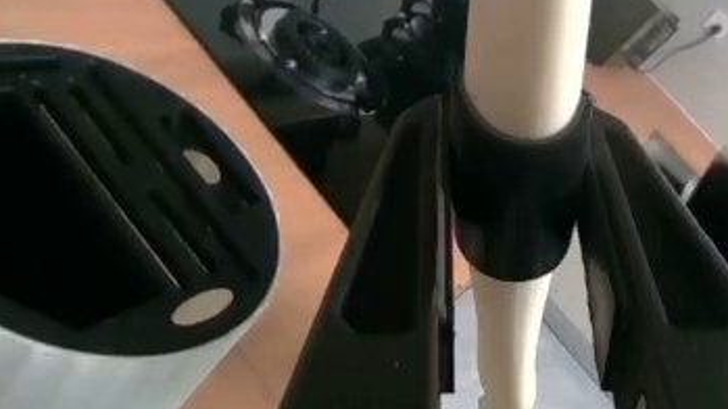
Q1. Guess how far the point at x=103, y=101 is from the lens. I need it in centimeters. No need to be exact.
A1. 26 centimetres.

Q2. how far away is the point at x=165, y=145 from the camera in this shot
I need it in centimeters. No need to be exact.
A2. 26 centimetres.

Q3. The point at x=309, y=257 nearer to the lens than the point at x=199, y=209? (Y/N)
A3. N.

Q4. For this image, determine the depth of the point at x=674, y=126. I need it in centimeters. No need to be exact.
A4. 178 centimetres.

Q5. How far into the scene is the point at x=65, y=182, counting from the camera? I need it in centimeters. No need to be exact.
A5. 24 centimetres.

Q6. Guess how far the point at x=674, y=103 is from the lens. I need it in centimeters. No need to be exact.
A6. 197 centimetres.

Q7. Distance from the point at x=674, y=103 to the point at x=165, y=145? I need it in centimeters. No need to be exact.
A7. 201 centimetres.

